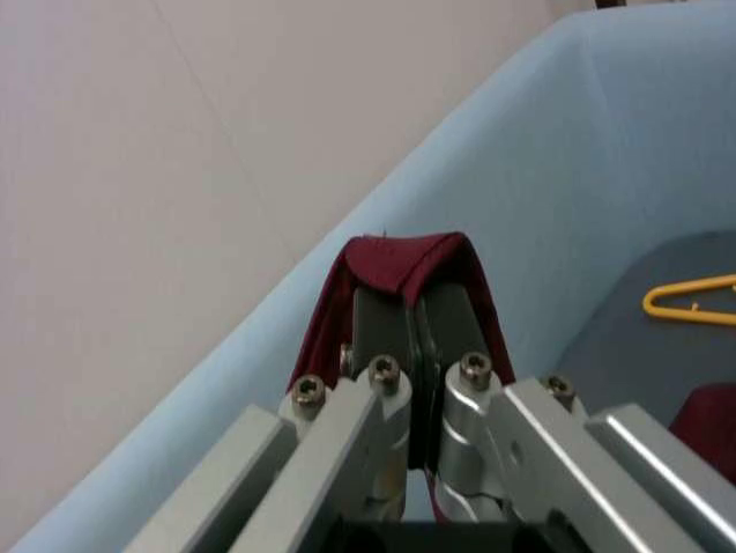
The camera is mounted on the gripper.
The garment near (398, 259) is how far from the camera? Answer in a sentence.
In camera coordinates, the garment near (398, 259) has a depth of 13.8 centimeters.
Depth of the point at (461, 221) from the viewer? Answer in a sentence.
The distance between the camera and the point at (461, 221) comes out to 59.2 centimeters.
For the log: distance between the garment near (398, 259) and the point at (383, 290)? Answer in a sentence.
The distance of the garment near (398, 259) from the point at (383, 290) is about 1.2 centimeters.
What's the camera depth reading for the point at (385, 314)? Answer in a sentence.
The distance from the camera to the point at (385, 314) is 12.4 centimeters.
